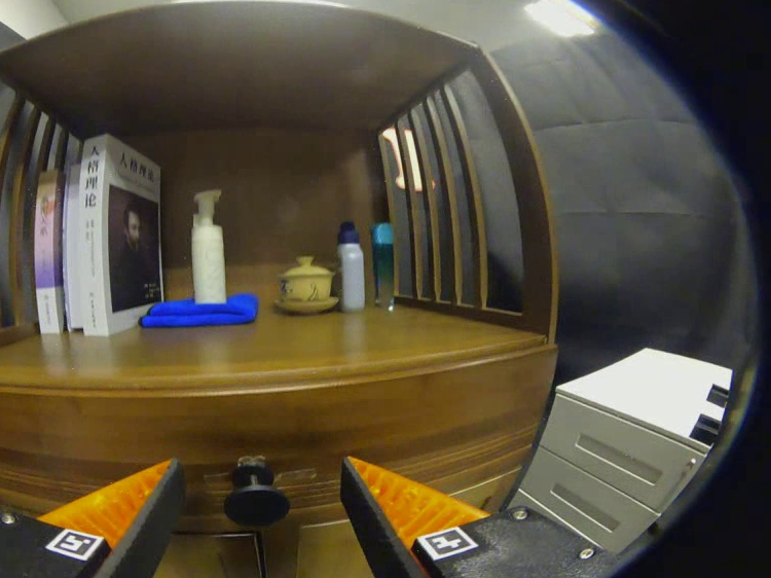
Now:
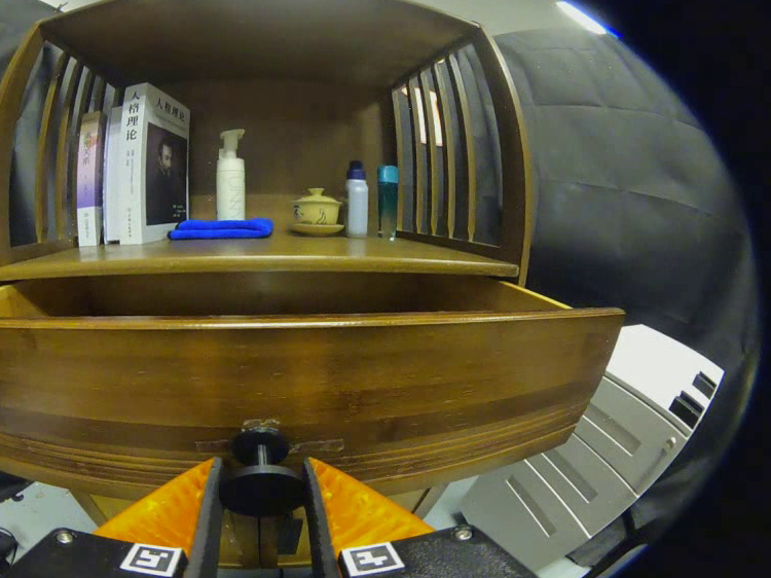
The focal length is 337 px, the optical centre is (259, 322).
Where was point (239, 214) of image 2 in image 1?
[218, 293]
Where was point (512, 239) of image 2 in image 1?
[537, 306]
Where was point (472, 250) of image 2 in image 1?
[486, 319]
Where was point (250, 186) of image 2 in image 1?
[230, 258]
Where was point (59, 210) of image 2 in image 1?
[16, 289]
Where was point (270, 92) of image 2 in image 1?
[247, 143]
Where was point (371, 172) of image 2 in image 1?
[364, 233]
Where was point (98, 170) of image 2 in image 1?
[57, 242]
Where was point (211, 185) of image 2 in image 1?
[186, 257]
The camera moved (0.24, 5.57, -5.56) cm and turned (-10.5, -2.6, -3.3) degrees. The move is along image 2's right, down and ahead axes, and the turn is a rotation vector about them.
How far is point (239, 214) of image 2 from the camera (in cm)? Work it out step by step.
Same point in image 1: (218, 293)
Lens distortion: too large to triangulate
Depth ≈ 47.4 cm
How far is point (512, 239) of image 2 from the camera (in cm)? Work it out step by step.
Same point in image 1: (537, 306)
Lens distortion: too large to triangulate
Depth ≈ 26.1 cm
